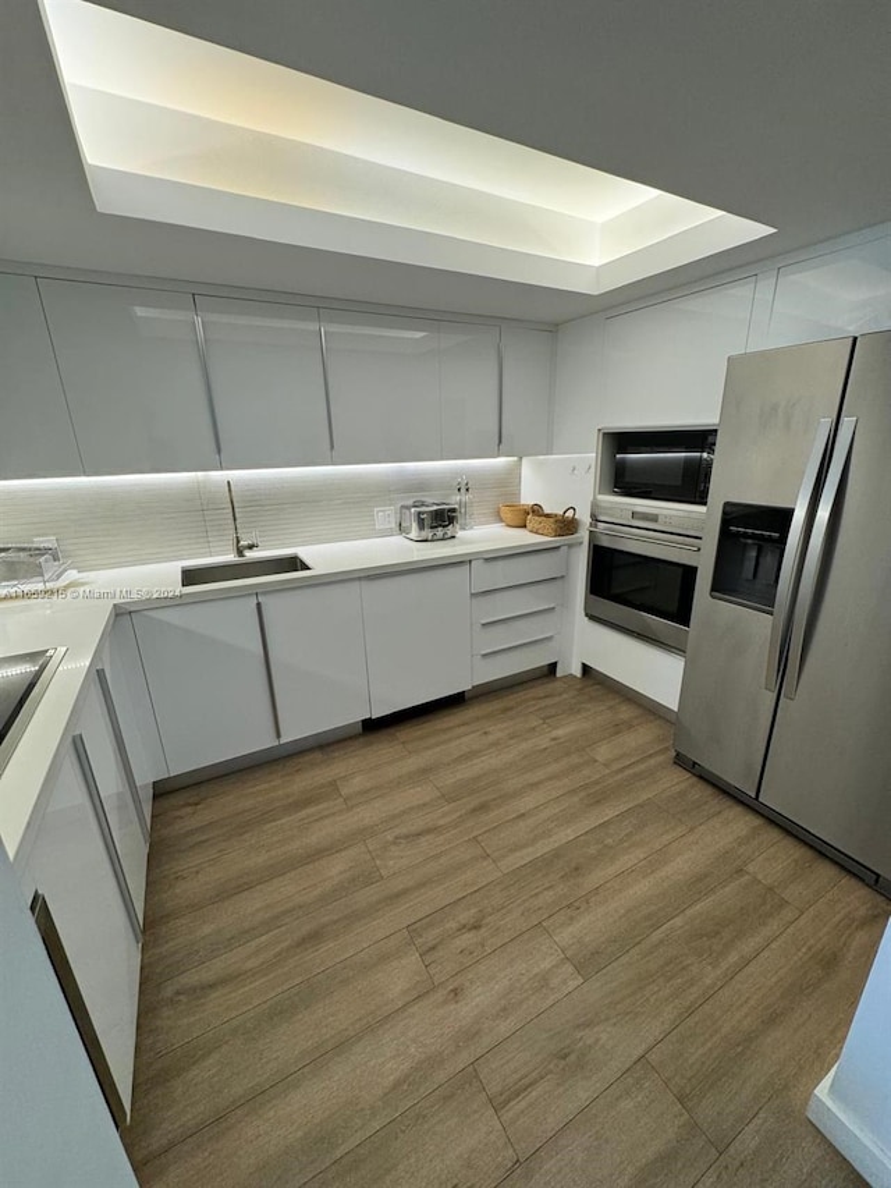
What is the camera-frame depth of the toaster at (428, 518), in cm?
276.6
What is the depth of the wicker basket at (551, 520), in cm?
287.0
